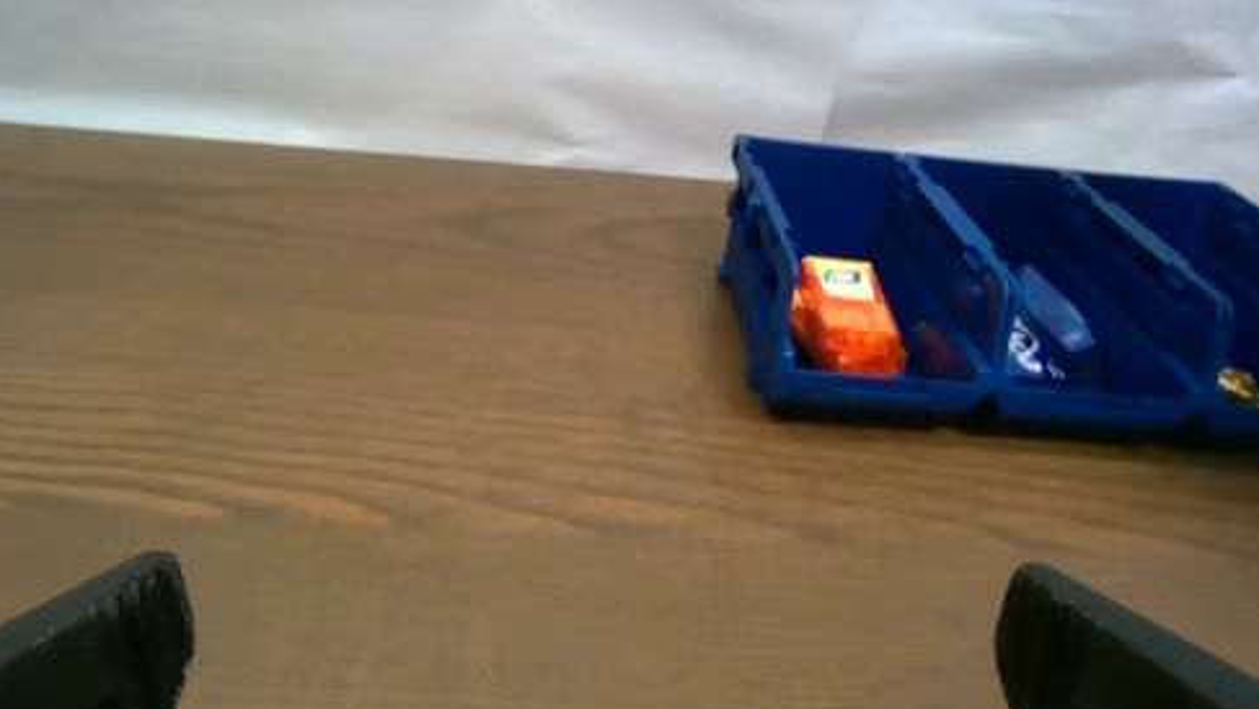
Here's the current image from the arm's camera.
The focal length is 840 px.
width of the orange candy in scene - 5 cm
